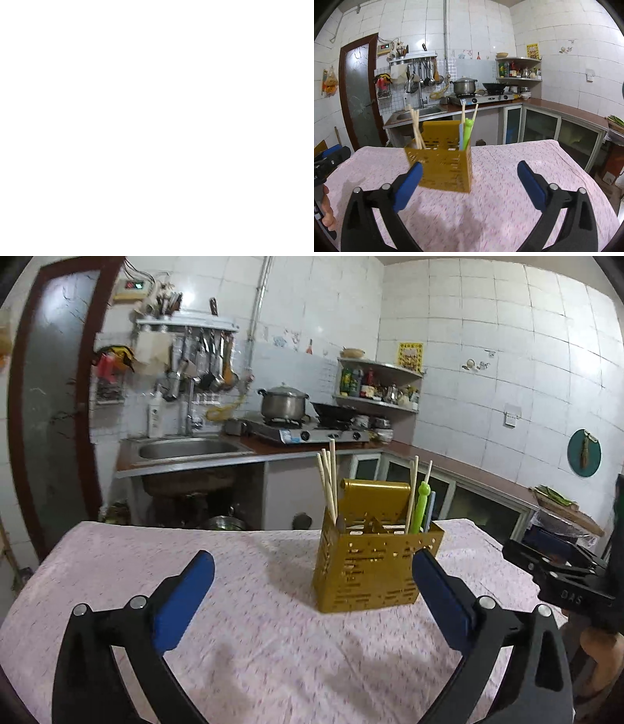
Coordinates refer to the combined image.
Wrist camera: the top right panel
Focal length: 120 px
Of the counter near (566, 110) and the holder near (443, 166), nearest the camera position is the holder.
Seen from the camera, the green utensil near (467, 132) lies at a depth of 27.4 cm.
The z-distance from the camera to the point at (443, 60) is 131.9 cm.
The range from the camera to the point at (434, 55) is 116.9 cm.
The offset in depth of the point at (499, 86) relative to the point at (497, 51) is -26.5 cm.
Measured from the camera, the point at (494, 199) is 23.7 cm away.
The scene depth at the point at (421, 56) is 110.3 cm.
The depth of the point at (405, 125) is 93.6 cm.
